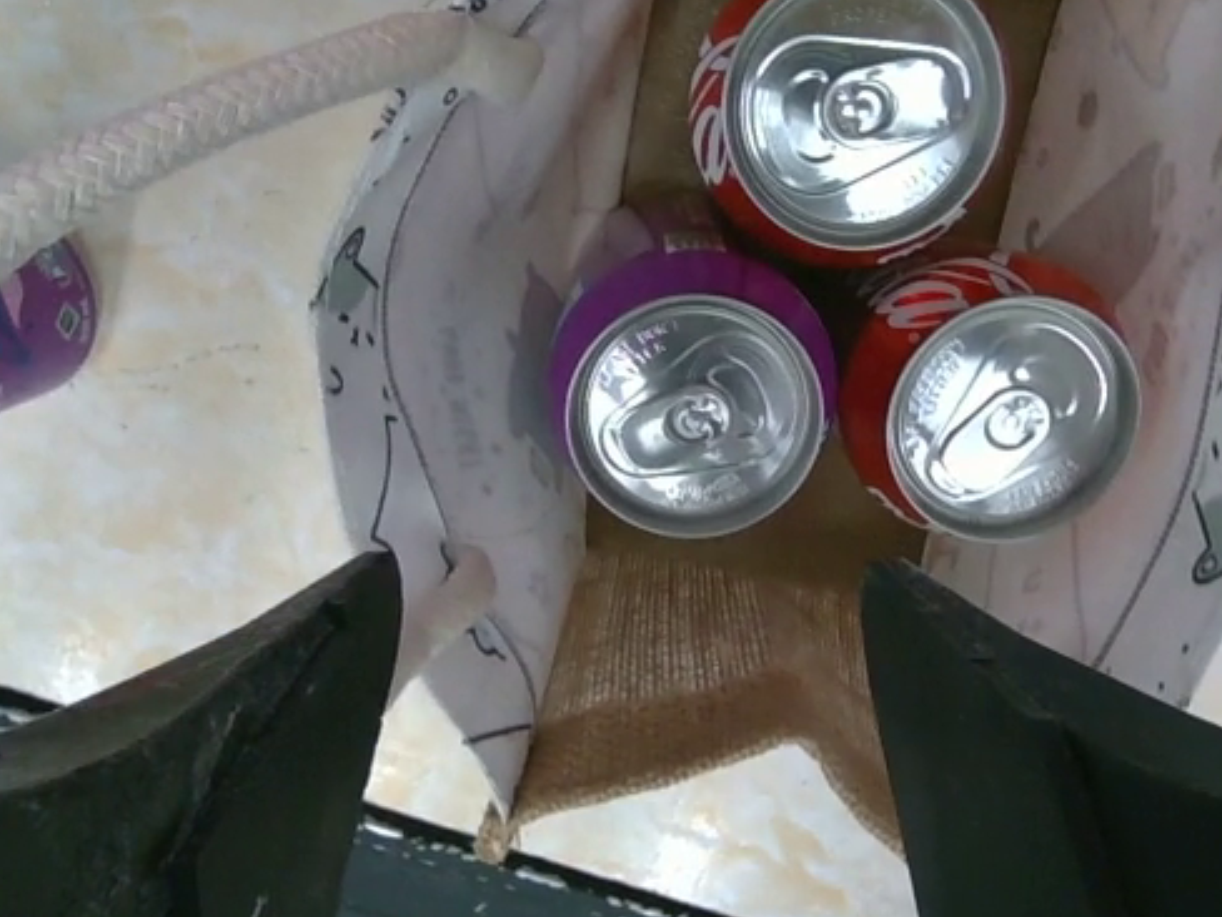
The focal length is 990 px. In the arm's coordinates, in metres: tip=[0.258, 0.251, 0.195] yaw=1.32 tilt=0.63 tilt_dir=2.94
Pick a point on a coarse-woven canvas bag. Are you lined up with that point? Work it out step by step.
Coarse-woven canvas bag: at (672, 692)
Spot straight below the gripper: (648, 459)
Error right in the picture ≈ 0.007 m
Error up in the picture ≈ -0.054 m
Picture right, in the arm's axes = (cos(yaw), sin(yaw)) = (cos(1.32), sin(1.32)) = (0.248, 0.969)
Picture up, in the arm's axes = (-sin(yaw), cos(yaw)) = (-0.969, 0.248)
Move = error right * picture right + error up * picture up = 0.007 * (0.248, 0.969) + (-0.054) * (-0.969, 0.248) = (0.054, -0.007) m
New position = tip + move = (0.258, 0.251) + (0.054, -0.007) = (0.312, 0.244) m
Length of the move = sqrt(0.054^2 + (-0.007)^2) = 0.054 m
Lined up (within 0.02 m)? 0.054 >= 0.02, so no
